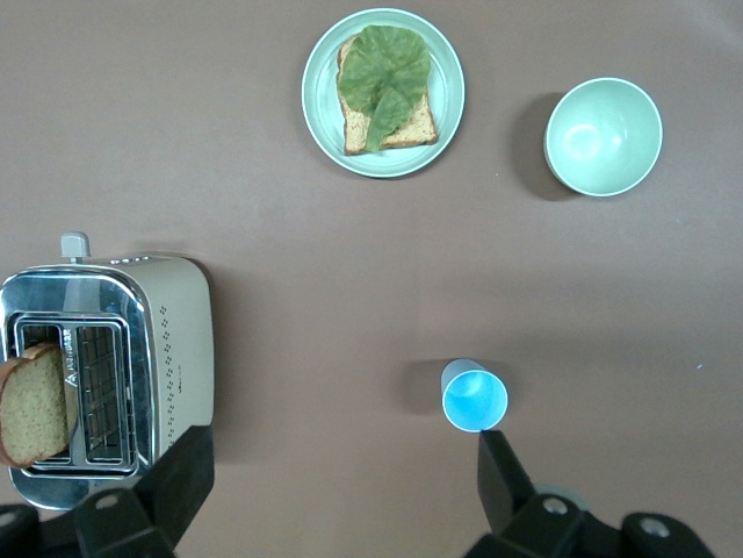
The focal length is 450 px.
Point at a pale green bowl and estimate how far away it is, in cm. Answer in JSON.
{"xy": [604, 136], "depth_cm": 55.9}
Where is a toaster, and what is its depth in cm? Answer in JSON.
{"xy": [181, 337], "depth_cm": 49.8}
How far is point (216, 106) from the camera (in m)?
0.572
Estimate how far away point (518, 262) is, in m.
0.593
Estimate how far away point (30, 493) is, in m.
0.448
